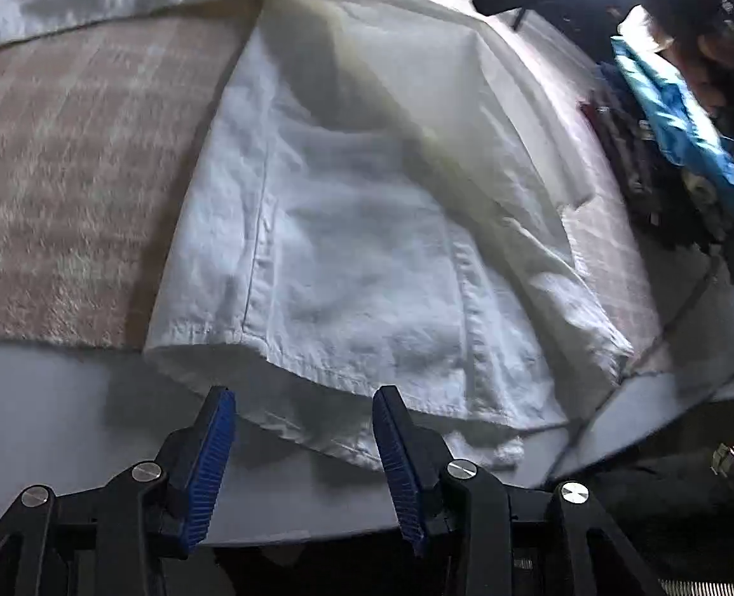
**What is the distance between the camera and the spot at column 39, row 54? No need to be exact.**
0.14 meters

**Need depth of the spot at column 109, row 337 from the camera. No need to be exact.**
0.13 meters

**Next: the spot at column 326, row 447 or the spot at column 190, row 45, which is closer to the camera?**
the spot at column 326, row 447

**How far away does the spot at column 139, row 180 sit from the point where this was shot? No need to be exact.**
0.16 meters

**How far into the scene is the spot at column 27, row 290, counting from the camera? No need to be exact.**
0.12 meters

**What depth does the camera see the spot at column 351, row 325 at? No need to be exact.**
0.18 meters

